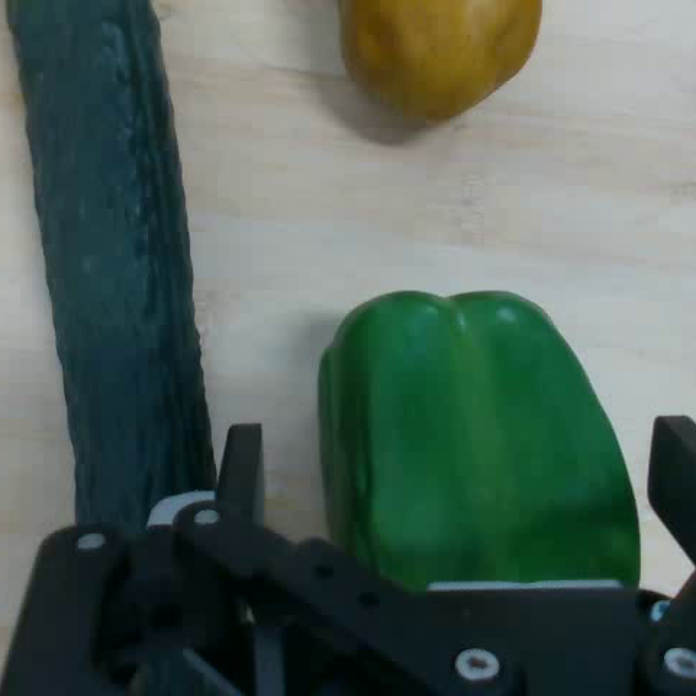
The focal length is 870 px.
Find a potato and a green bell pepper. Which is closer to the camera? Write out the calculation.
Potato: pixel (440, 50), depth ≈ 21.8 cm
Green bell pepper: pixel (477, 437), depth ≈ 18.7 cm
Comparison: 18.7 < 21.8
Closer to the camera: green bell pepper
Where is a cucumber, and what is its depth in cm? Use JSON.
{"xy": [115, 277], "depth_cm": 21.5}
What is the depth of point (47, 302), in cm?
25.1
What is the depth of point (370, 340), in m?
0.196
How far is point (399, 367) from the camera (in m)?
0.192
